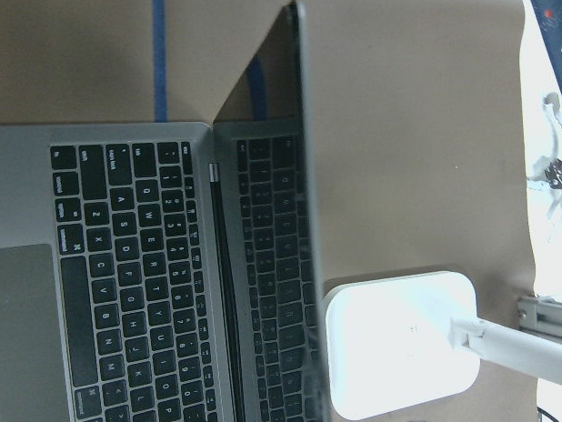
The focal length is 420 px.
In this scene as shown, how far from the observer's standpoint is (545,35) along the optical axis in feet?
2.117

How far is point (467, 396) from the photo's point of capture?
0.441m

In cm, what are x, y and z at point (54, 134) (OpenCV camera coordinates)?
(-16.7, -5.7, 31.1)

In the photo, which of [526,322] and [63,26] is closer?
[63,26]

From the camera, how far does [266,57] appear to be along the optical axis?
0.642 feet

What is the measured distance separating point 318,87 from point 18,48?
0.794 ft

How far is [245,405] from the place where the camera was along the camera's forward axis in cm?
35.3

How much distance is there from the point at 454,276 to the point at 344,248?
122mm

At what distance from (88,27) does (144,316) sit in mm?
226

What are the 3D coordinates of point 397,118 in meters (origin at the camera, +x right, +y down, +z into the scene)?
(0.117, -0.093, 0.424)

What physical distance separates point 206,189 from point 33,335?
16.4cm

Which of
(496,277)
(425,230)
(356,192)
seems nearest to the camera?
(356,192)

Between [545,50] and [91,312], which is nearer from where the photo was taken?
[91,312]

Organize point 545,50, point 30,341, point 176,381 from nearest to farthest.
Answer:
point 30,341 < point 176,381 < point 545,50

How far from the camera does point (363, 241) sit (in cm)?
40.6

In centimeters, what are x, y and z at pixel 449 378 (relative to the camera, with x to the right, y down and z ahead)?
(16.7, 16.6, 41.8)

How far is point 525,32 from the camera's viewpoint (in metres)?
0.494

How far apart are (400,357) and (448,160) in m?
0.208

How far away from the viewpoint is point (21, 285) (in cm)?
30.0

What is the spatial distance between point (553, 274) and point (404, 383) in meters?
0.392

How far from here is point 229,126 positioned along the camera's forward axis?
314 millimetres

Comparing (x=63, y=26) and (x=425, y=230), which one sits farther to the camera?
(x=425, y=230)

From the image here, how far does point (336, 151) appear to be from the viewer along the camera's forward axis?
398mm
